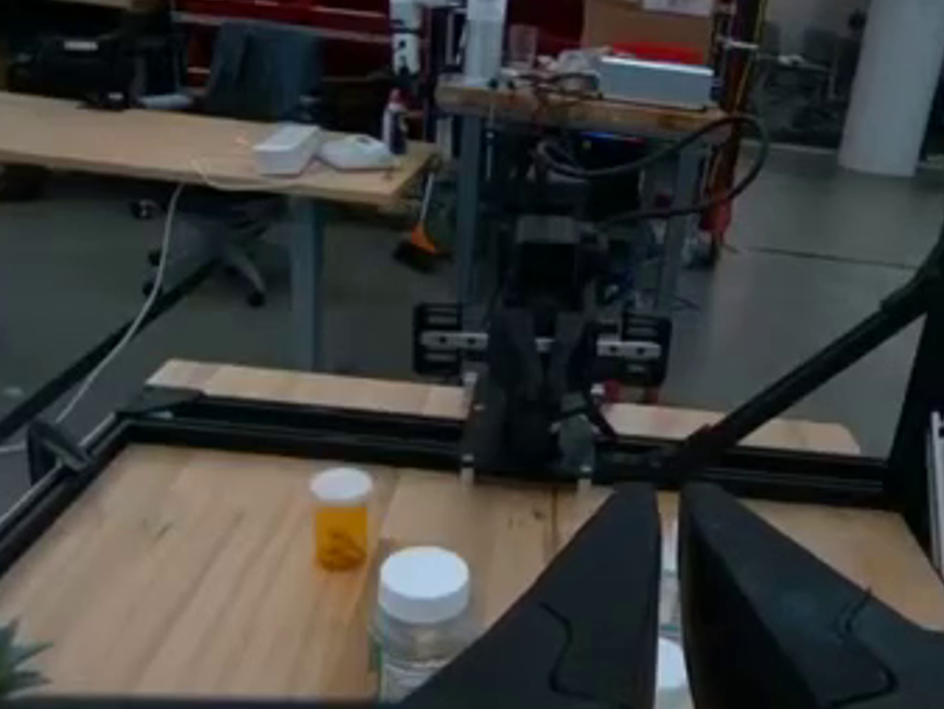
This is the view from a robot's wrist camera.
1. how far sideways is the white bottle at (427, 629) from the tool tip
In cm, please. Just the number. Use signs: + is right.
-10.4
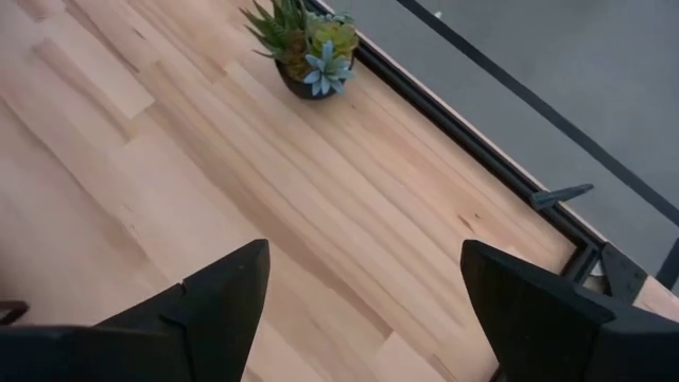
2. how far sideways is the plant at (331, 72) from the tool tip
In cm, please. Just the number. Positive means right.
-1.7
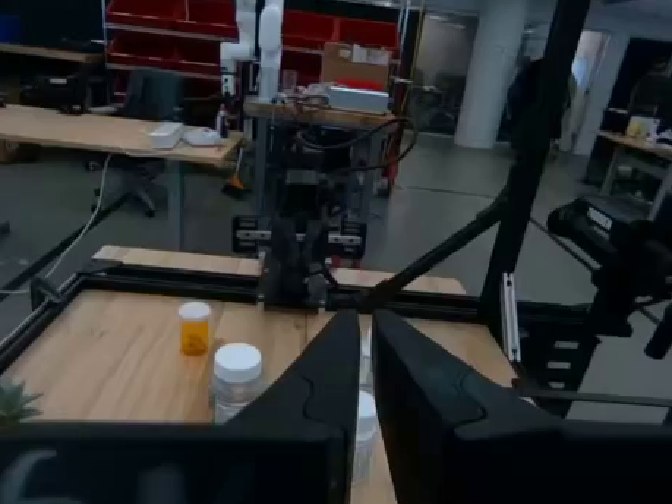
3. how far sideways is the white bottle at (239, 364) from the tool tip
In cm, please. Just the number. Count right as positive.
-10.5
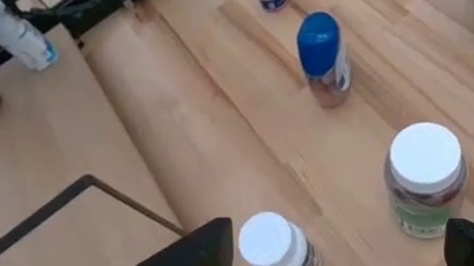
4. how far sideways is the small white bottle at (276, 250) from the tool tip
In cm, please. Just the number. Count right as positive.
-3.0
